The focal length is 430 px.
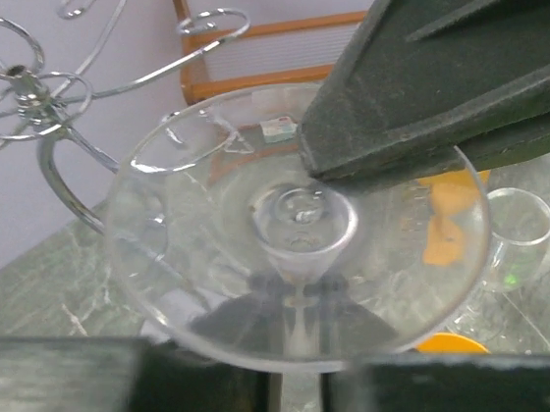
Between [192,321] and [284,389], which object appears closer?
[192,321]

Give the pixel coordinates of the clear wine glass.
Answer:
[301,228]

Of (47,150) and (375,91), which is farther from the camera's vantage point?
(47,150)

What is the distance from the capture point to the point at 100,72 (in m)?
0.580

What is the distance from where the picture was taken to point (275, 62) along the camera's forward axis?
0.577m

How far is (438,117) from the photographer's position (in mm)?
81

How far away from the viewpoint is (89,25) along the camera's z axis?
545 millimetres

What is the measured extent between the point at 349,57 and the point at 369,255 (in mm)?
41

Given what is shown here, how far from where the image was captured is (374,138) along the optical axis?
0.267ft

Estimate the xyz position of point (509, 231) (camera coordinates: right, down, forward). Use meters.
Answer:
(0.195, 0.021, 0.332)

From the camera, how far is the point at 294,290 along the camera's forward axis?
3.26 inches

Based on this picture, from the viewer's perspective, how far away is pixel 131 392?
39mm

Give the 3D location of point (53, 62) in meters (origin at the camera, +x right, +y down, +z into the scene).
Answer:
(-0.260, -0.170, 0.538)

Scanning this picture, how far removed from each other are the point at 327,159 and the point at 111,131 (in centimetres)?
60.3

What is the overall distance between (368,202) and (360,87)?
0.024 m

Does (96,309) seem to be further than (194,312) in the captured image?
Yes

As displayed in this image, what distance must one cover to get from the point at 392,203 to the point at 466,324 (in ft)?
1.386

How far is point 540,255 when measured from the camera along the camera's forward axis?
31.5cm
